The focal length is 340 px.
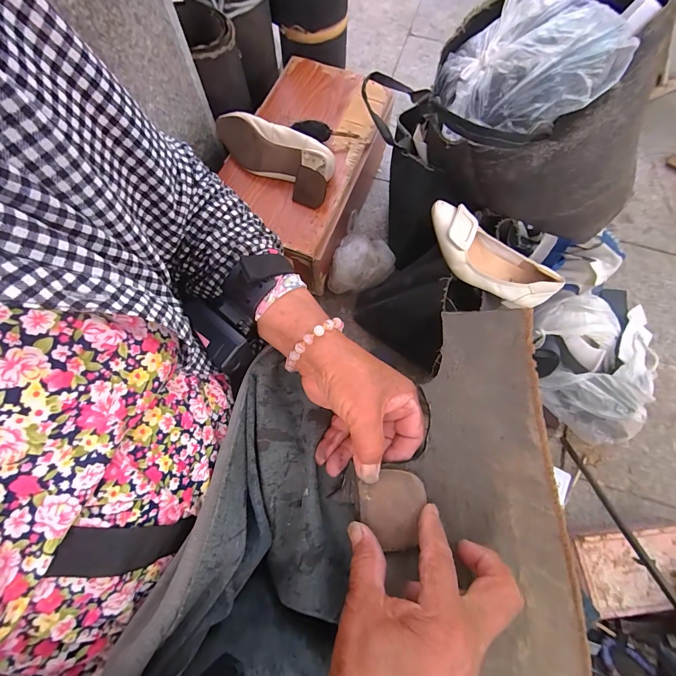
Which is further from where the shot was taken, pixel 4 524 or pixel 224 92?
pixel 224 92

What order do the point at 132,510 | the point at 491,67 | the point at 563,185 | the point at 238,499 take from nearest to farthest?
the point at 132,510
the point at 238,499
the point at 491,67
the point at 563,185

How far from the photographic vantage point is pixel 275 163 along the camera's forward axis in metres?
0.621

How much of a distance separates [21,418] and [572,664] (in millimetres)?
370

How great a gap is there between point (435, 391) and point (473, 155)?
1.141 feet

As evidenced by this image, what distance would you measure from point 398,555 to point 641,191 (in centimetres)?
100.9

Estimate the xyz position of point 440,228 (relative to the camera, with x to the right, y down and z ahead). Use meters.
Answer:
(0.143, -0.154, 0.475)

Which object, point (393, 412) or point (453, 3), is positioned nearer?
point (393, 412)

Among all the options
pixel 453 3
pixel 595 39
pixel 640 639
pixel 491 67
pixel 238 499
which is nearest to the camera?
pixel 238 499

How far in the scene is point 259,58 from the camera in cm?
74.1

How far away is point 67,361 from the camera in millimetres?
168

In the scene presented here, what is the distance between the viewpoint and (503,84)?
40.6cm

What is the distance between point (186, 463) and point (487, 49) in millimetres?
584

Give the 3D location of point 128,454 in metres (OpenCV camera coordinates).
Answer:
(-0.128, 0.071, 0.207)

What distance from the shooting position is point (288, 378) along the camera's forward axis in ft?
0.994

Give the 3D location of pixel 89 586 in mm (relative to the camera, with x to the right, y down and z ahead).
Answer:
(-141, 141, 192)

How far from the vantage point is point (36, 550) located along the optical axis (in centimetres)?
17.3

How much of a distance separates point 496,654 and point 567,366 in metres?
0.481

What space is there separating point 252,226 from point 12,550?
0.812ft

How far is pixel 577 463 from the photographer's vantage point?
24.63 inches

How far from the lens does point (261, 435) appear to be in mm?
268

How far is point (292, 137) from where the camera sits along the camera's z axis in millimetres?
596

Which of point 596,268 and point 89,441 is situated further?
point 596,268
